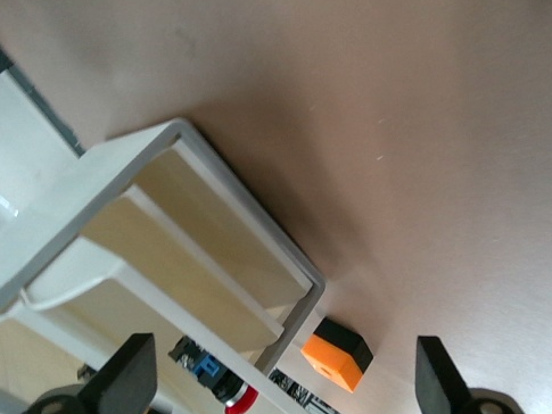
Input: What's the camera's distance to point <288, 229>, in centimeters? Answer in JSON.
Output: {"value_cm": 51.9}
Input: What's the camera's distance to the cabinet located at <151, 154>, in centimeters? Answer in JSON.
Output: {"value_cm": 43.2}
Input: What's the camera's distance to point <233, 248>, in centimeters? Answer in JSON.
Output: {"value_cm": 60.0}
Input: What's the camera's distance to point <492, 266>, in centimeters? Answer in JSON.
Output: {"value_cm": 31.3}
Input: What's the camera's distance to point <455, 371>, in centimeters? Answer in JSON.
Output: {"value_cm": 12.2}
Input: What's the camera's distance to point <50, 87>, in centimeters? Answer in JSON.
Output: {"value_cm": 71.5}
